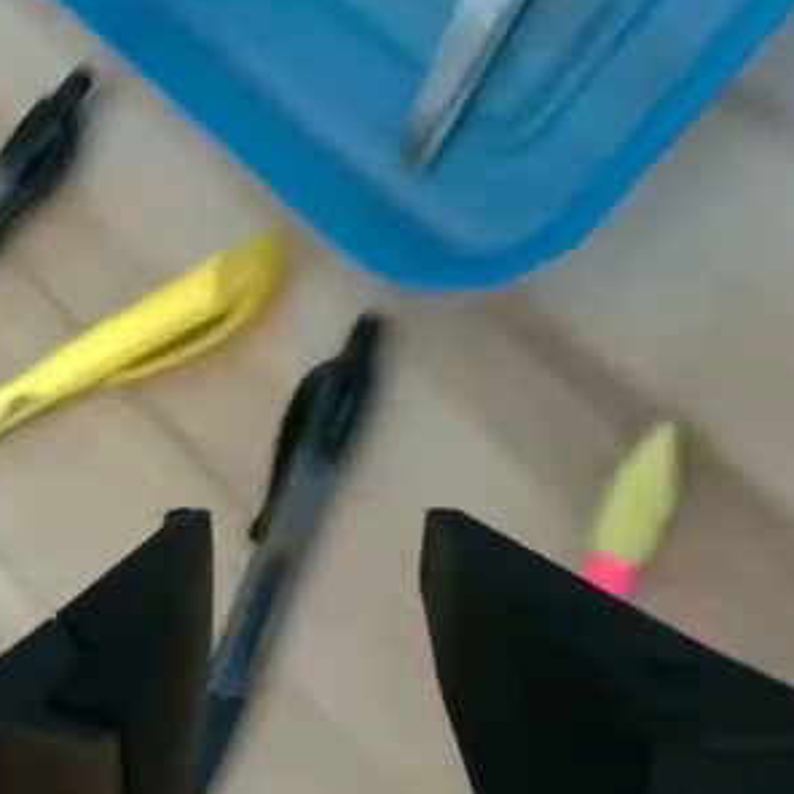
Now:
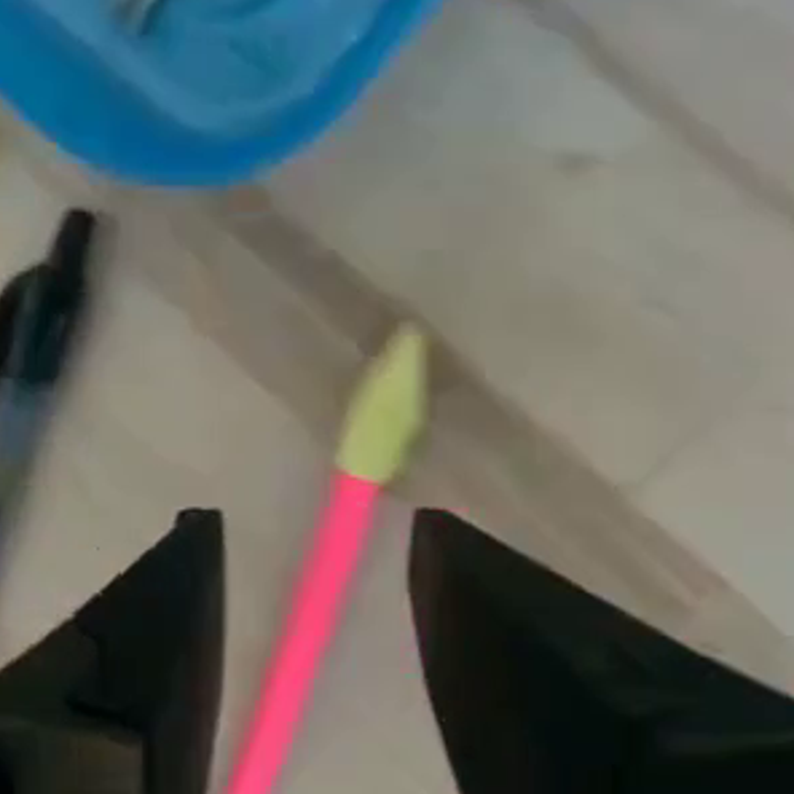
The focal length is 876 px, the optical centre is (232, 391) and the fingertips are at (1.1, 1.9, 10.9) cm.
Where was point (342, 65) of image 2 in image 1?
[590, 189]
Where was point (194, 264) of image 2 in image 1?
[467, 360]
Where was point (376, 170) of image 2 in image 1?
[637, 278]
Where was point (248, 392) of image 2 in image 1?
[510, 474]
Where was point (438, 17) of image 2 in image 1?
[678, 146]
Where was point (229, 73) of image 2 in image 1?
[498, 200]
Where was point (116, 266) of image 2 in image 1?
[398, 361]
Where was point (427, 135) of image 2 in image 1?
[686, 247]
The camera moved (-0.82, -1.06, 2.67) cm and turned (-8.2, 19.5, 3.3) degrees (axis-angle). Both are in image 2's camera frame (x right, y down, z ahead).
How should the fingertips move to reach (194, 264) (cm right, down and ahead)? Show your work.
In image 1: (467, 360)
Lens distortion: small
Without the rotation = (467, 360) rotated by (8.2, -19.5, -3.3) degrees = (158, 230)
Parallax in x = 158 - 194 = -36 px
Pixels from centre = 158 - 232 = -74 px
Depth = (focal length · move right - pixels from centre · move ahead) / parallax = (876 · (-0.82) - (-74) · 2.67) / (-36) = (-718.32 - (-197.58)) / (-36) = -520.74 / (-36) = 14.5 cm
Right of the camera = (x - centre x) · depth / focal length = (194 - 232) · 14.5 / 876 = -0.6 cm
Down from the camera = (y - centre y) · depth / focal length = (264 - 391) · 14.5 / 876 = -2.1 cm
Offset = (right, down, depth) - fingertips = (-0.6, -2.1, 14.5) - (1.1, 1.9, 10.9) = (-1.7, -4.0, 3.6) cm
Would the fingertips close on that exact spot? no
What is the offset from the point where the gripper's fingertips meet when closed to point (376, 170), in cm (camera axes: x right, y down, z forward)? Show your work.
In image 1: (637, 278)
Lens distortion: small
Without the rotation = (637, 278) rotated by (8.2, -19.5, -3.3) degrees = (310, 149)
Parallax in x = 310 - 376 = -66 px
Pixels from centre = 310 - 232 = 78 px
Depth = (focal length · move right - pixels from centre · move ahead) / parallax = (876 · (-0.82) - 78 · 2.67) / (-66) = (-718.32 - 208.26) / (-66) = -926.58 / (-66) = 14.0 cm
Right of the camera = (x - centre x) · depth / focal length = (376 - 232) · 14.0 / 876 = 2.3 cm
Down from the camera = (y - centre y) · depth / focal length = (170 - 391) · 14.0 / 876 = -3.5 cm
Offset = (right, down, depth) - fingertips = (2.3, -3.5, 14.0) - (1.1, 1.9, 10.9) = (1.2, -5.4, 3.1) cm
Would the fingertips close on that exact spot? no
